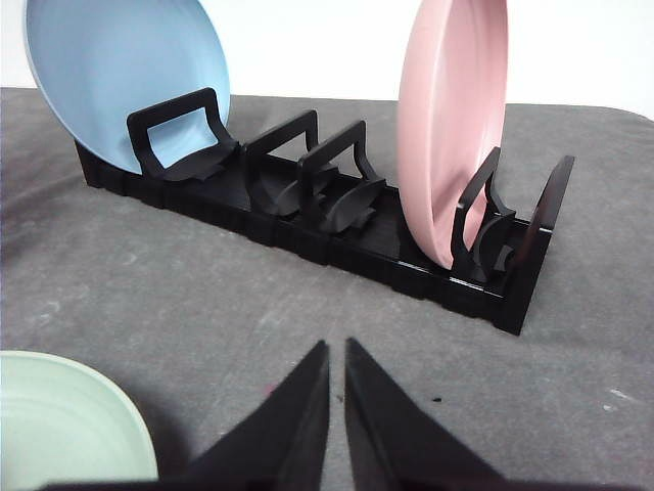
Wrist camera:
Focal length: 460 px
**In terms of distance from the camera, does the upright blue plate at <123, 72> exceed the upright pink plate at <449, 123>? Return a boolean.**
True

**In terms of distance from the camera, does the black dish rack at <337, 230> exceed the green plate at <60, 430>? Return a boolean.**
True

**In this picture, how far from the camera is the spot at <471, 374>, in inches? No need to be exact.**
11 inches

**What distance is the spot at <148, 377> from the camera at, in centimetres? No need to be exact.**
26 centimetres

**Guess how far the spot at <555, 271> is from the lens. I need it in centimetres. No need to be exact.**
35 centimetres

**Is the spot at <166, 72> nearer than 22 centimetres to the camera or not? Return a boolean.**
False

